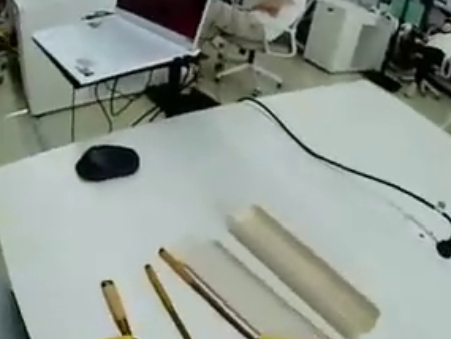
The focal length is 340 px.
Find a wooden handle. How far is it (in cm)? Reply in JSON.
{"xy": [111, 295], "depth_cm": 36.2}
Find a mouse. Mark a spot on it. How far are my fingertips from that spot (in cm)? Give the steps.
Where the fingertips would meet: at (216, 328), depth ≈ 12.8 cm
Mouse: at (103, 162), depth ≈ 50.2 cm
Forward = object depth - fingertip depth = 50.2 - 12.8 = 37.4 cm
Right of the fingertips ≈ -14.2 cm
Down from the fingertips ≈ -10.0 cm
Distance = √(forward² + right² + down²) = √(37.4² + (-14.2)² + (-10.0)²) = 41.2 cm
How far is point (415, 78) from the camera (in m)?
3.522
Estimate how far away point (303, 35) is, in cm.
338.4
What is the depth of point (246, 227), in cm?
45.3
